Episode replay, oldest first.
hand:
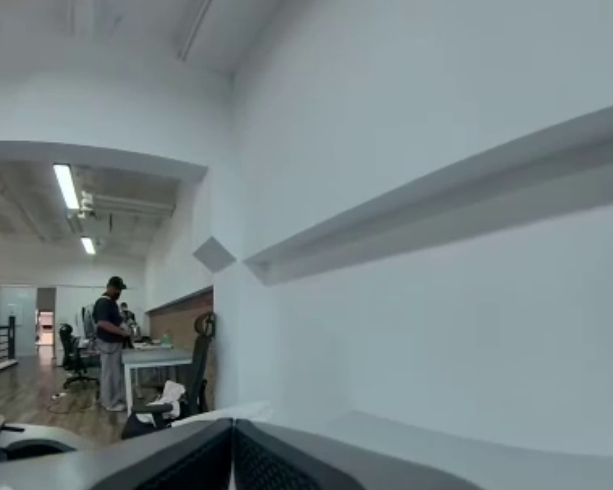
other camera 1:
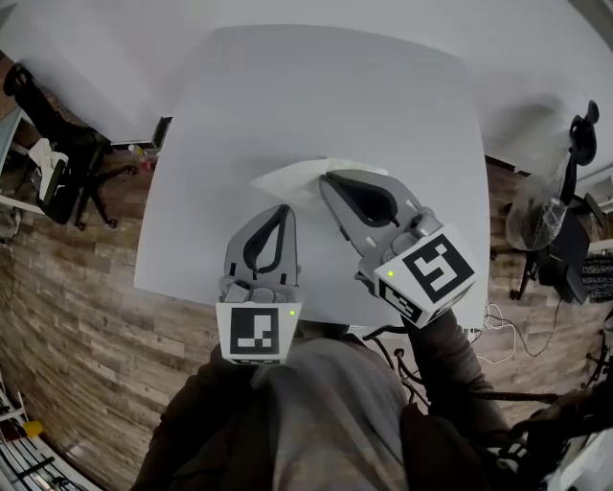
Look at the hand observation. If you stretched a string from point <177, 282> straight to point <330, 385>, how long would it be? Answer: 261.5cm
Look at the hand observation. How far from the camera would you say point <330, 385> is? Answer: 100.1cm
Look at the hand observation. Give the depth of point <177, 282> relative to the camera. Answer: 287.3cm
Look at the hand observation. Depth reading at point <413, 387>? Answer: 74.9cm
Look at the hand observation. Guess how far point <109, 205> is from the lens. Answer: 289.6cm
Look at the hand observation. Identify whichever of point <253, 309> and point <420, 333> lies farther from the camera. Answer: point <253, 309>
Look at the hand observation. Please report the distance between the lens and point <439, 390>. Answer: 68.6cm
